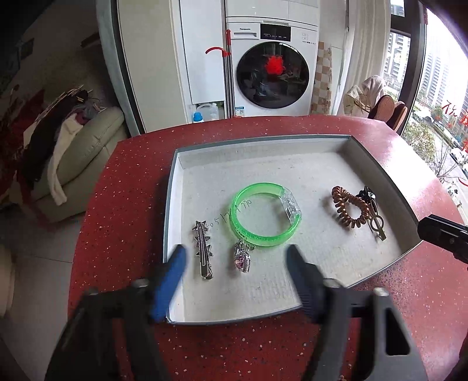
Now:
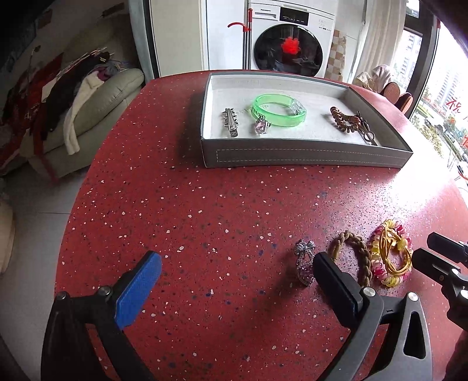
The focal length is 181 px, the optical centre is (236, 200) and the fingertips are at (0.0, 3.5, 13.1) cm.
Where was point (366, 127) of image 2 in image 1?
[374, 209]
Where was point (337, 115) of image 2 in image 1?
[340, 199]
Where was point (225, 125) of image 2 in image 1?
[197, 255]
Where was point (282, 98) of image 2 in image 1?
[269, 187]
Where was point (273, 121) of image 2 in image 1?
[257, 242]
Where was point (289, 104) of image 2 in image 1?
[278, 195]
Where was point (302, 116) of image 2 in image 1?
[296, 225]
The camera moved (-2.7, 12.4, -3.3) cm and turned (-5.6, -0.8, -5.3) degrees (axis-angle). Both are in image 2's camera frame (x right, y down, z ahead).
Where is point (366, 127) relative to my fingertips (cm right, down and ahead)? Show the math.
Same point in image 1: (374, 209)
Lens distortion: too large to triangulate
Depth by eye: about 21.3 cm
Right of the camera: about 20.6 cm
Down from the camera: about -11.4 cm
Offset = (right, down, depth) - fingertips = (20.6, -11.4, 21.3) - (0.0, 3.5, 13.1) = (20.6, -14.9, 8.2) cm
Between the fingers? no
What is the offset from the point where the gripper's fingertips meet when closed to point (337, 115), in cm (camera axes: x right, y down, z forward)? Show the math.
Same point in image 1: (340, 199)
Lens distortion: too large to triangulate
Depth by eye: about 21.5 cm
Right of the camera: about 15.1 cm
Down from the camera: about -12.6 cm
Offset = (right, down, depth) - fingertips = (15.1, -12.6, 21.5) - (0.0, 3.5, 13.1) = (15.1, -16.1, 8.4) cm
Between the fingers? no
